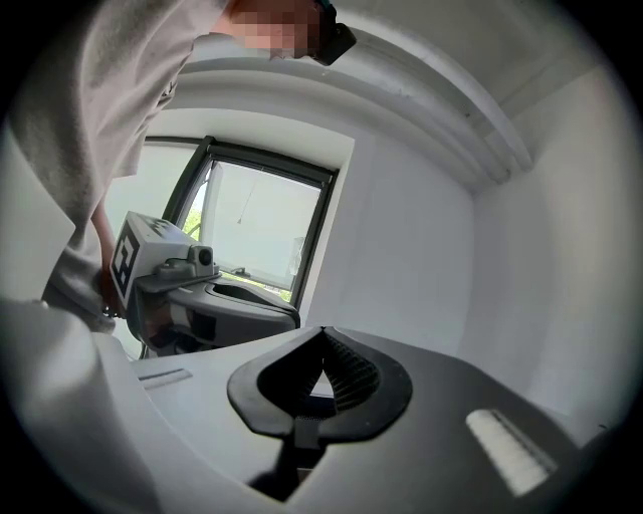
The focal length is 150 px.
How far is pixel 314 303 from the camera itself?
0.53 meters

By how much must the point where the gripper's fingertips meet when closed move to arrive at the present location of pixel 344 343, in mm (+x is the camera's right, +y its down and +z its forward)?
(20, -2, -25)

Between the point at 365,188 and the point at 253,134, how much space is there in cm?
68.6

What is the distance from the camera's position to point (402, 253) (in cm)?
61.8

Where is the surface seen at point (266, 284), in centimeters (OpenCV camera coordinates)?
(-38.6, 19.4, 101.2)

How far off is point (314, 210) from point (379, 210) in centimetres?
37.2

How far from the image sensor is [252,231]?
38.26 inches

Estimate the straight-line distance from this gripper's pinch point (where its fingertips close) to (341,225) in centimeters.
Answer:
49.2

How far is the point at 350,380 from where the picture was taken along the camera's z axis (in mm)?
76

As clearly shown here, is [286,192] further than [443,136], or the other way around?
[286,192]

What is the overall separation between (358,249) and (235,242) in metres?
0.83

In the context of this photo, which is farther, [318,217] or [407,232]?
[318,217]

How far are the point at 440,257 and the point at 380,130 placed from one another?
745 millimetres

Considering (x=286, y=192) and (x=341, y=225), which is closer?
(x=341, y=225)

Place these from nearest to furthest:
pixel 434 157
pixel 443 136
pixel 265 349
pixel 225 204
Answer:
pixel 265 349 → pixel 443 136 → pixel 434 157 → pixel 225 204

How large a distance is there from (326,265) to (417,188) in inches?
24.22

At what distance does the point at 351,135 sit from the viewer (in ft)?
1.95

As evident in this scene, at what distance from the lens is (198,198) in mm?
844

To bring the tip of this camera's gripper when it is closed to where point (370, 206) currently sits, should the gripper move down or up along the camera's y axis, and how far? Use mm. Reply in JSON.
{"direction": "up", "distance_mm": 261}

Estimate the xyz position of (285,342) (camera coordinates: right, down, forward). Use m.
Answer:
(-0.022, 0.051, 0.081)

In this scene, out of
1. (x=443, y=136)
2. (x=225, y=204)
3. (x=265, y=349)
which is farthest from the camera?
(x=225, y=204)

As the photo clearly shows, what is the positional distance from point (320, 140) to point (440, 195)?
71.4cm

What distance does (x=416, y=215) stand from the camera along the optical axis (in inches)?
25.53

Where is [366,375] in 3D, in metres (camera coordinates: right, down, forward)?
(0.022, 0.061, 0.064)

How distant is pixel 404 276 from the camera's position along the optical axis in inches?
24.22

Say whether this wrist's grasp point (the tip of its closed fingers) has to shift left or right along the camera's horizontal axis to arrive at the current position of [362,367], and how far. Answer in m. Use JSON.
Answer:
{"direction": "right", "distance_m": 0.028}

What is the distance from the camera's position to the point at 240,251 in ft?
3.21
